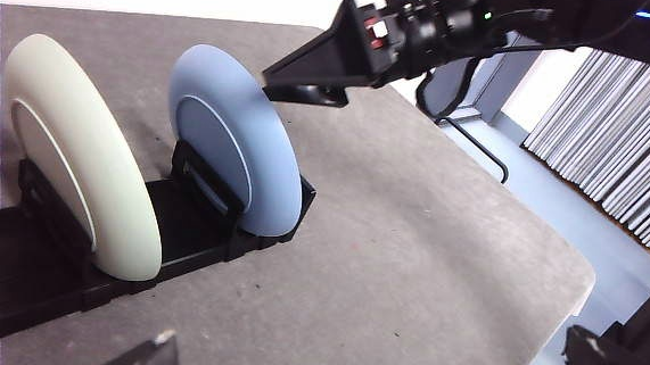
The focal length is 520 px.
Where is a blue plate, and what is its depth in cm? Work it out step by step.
Location: (223, 114)
Edge pixels: (181, 57), (296, 222)
Size in the image = sqrt((296 - 181)**2 + (222 - 57)**2) = 201 px
Actual size ~ 18.4 cm
Depth = focal length * actual size / size in the image = 520 * 18.4 / 201 = 47.6 cm
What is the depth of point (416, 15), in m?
0.408
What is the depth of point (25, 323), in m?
0.396
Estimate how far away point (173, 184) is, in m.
0.575
